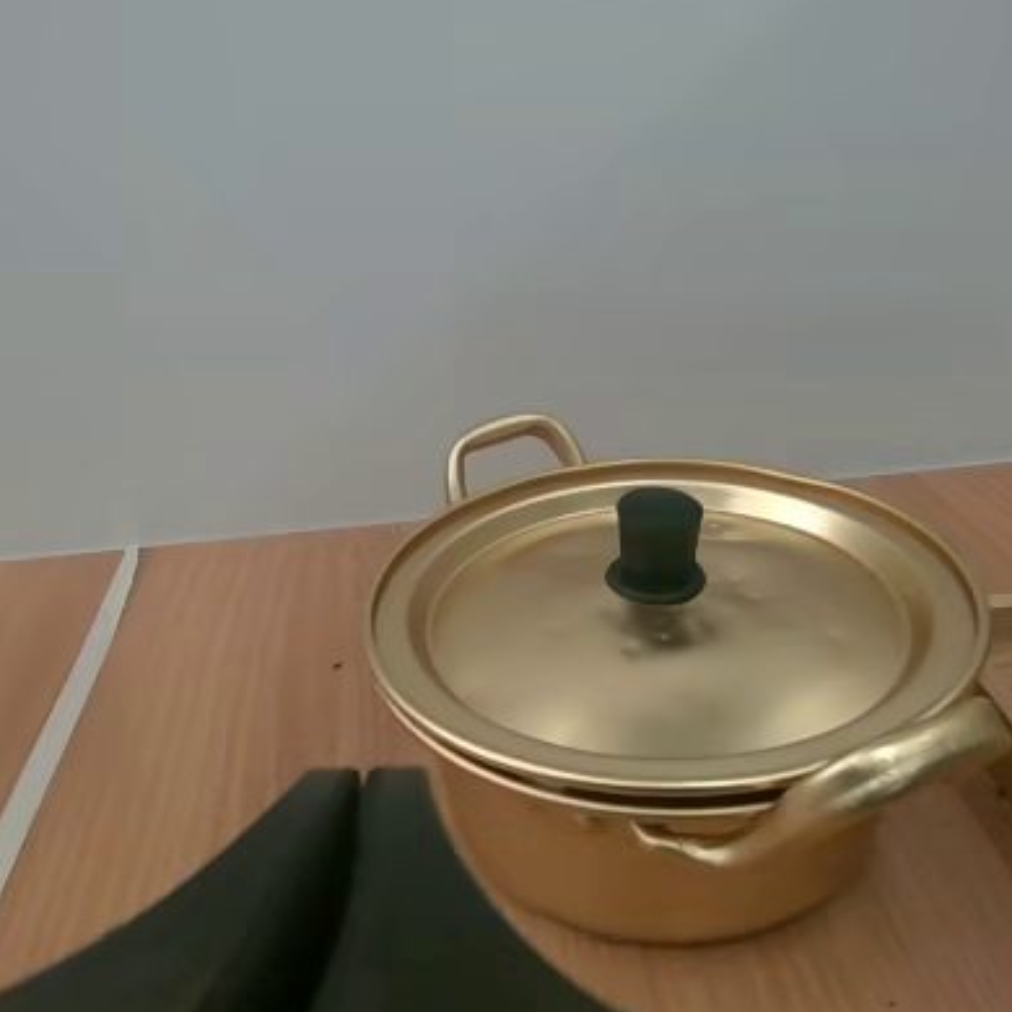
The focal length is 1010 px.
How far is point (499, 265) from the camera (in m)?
0.440
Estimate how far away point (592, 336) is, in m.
0.459
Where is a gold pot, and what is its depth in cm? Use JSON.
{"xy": [670, 678], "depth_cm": 25.2}
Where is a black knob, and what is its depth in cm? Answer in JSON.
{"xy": [657, 522], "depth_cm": 27.0}
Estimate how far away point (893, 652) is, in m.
0.258
